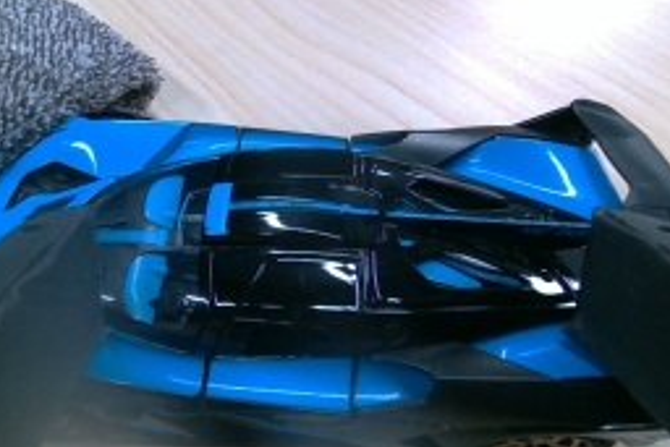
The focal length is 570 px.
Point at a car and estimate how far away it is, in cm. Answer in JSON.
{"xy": [338, 275], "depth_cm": 9.5}
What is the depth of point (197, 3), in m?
0.204
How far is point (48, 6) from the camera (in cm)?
15.0
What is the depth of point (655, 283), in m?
0.070
